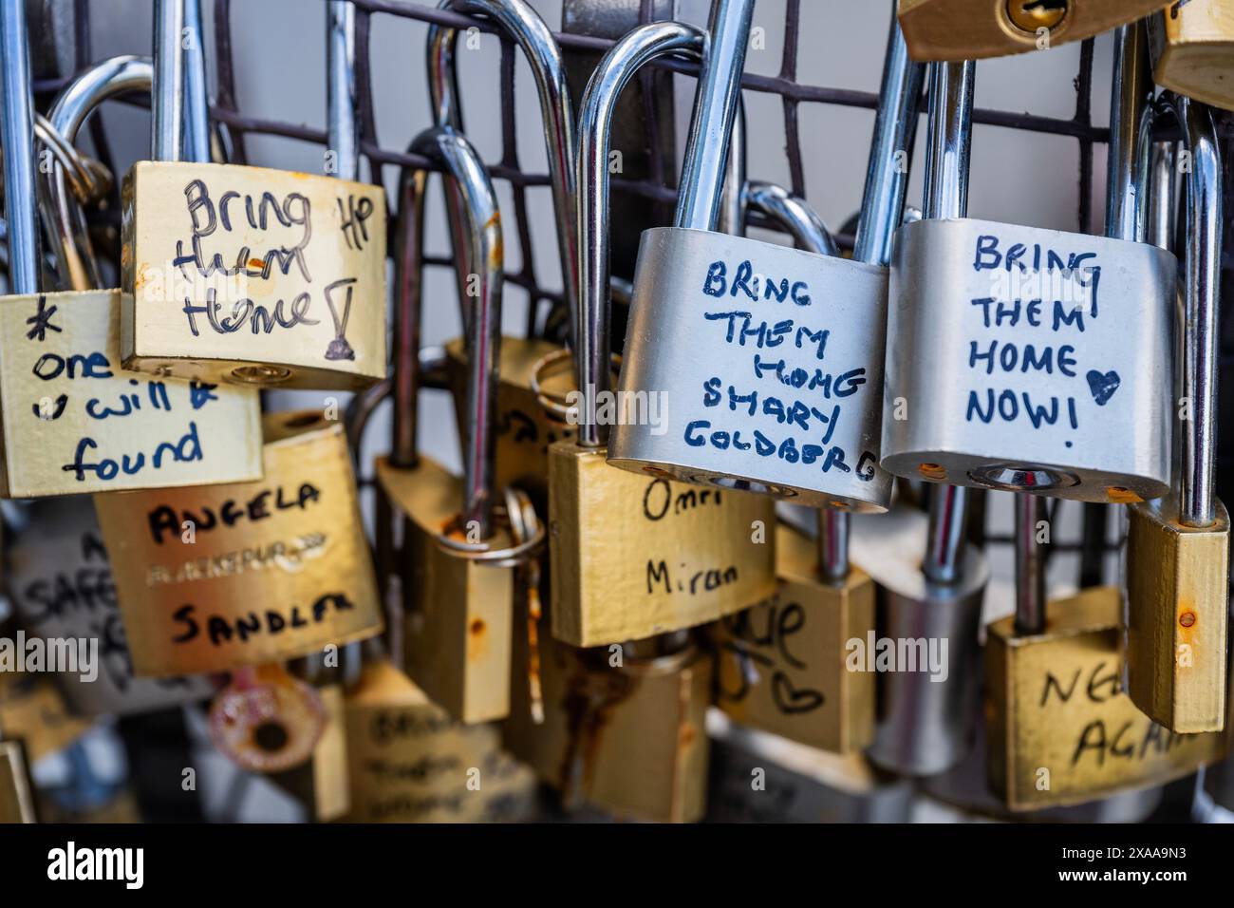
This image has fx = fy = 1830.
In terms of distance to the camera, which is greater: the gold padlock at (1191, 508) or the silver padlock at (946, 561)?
silver padlock
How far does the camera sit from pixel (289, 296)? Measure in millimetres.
286
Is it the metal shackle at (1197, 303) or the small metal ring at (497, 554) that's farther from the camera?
small metal ring
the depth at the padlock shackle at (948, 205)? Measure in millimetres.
267
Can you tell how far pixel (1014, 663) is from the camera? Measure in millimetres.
329
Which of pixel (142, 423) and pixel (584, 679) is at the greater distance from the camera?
pixel (584, 679)
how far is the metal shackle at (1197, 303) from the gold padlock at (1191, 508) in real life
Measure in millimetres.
32
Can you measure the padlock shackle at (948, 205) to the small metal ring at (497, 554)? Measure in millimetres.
105
